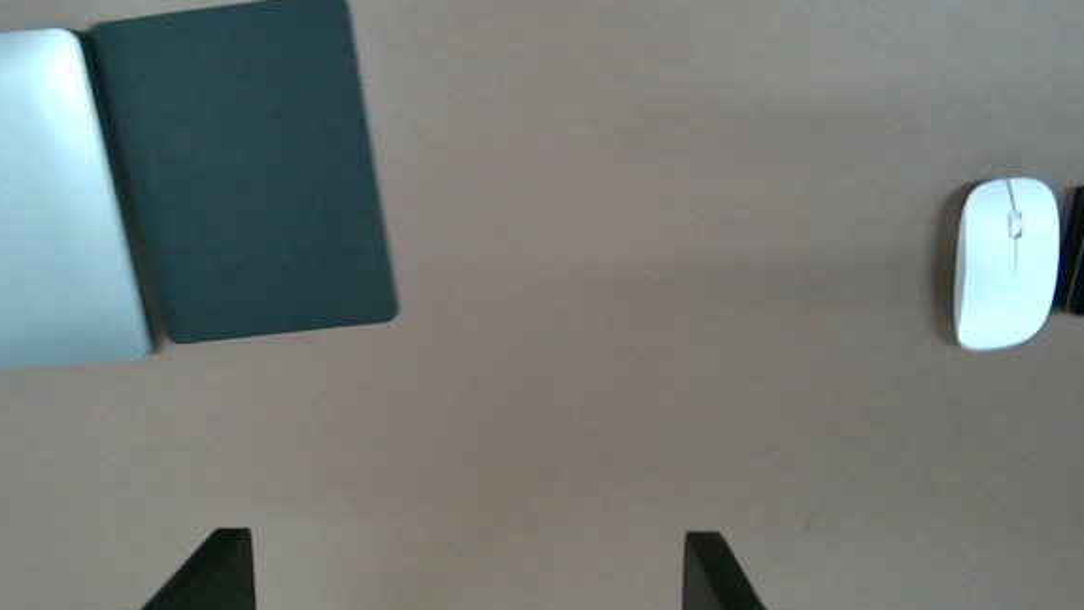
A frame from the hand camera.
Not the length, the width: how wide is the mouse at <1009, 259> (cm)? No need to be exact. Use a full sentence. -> Width-wise, the mouse at <1009, 259> comes in at 6 cm.
